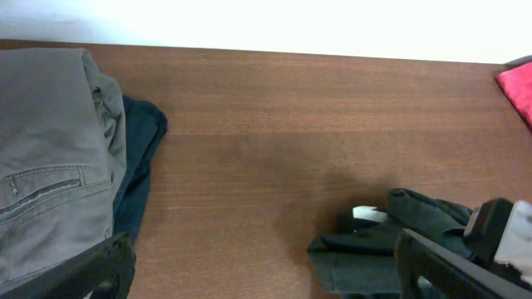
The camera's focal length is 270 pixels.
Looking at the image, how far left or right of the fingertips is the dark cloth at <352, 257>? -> right 0.097 meters
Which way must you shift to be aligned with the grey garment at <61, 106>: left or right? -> left
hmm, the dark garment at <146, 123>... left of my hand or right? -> left
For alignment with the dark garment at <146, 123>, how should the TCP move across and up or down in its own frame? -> left 0.146 meters and down 0.043 meters
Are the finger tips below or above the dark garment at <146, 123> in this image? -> below
